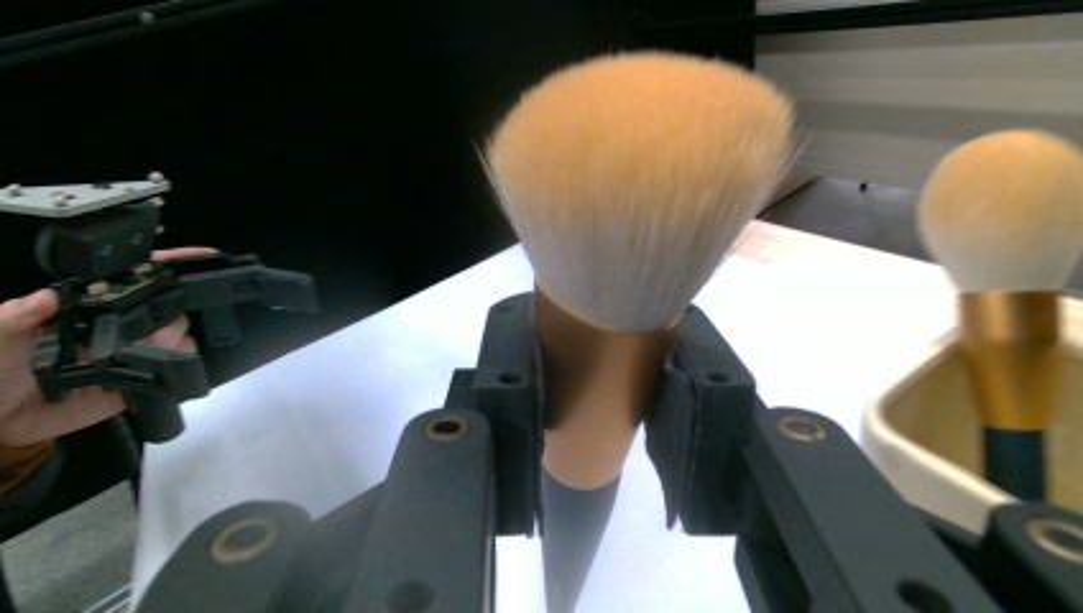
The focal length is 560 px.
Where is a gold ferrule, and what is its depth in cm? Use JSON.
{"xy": [1010, 320], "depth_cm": 17.7}
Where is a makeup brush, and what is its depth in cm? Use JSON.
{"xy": [1002, 195], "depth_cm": 16.9}
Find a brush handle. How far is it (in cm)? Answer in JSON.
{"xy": [1012, 448], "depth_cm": 17.9}
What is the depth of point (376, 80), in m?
1.226
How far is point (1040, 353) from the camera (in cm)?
17.5
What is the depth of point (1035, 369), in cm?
17.6
